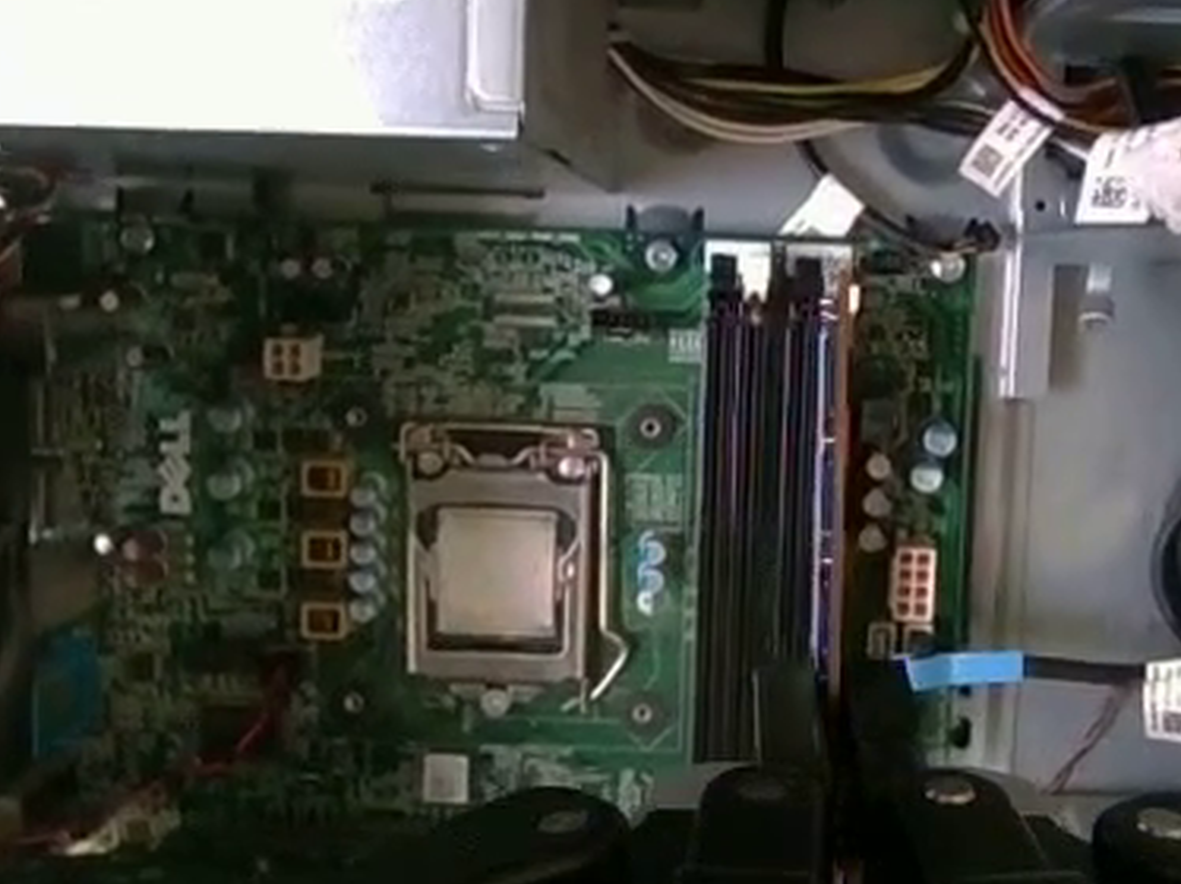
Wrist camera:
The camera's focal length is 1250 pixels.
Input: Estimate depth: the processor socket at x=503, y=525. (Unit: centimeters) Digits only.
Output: 31.5
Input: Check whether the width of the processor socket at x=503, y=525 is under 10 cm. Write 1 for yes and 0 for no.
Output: 1
